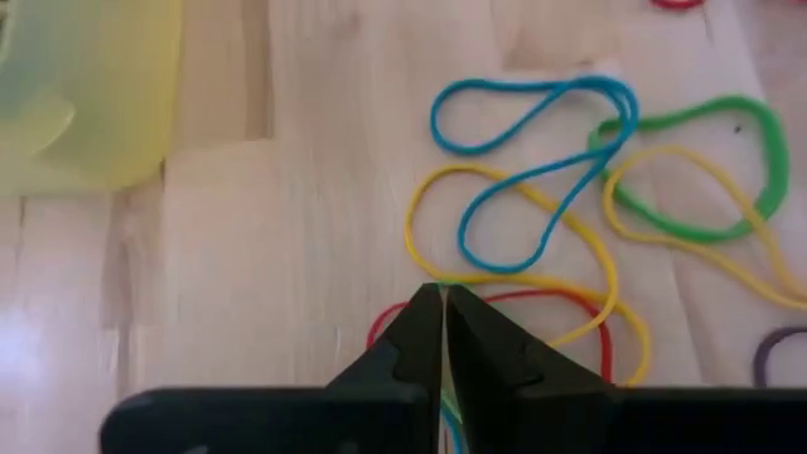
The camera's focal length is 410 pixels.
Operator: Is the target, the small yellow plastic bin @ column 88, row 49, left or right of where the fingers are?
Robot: From the hand's current position, the small yellow plastic bin @ column 88, row 49 is to the left.
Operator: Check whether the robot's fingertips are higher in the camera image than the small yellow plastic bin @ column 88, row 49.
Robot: No.
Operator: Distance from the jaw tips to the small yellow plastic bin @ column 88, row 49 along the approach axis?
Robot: The axial distance from the jaws to the small yellow plastic bin @ column 88, row 49 is 0.026 m.
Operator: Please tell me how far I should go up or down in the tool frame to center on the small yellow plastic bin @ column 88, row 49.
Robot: In gripper coordinates, the vertical correction needed to align with the small yellow plastic bin @ column 88, row 49 is 0.064 m up.
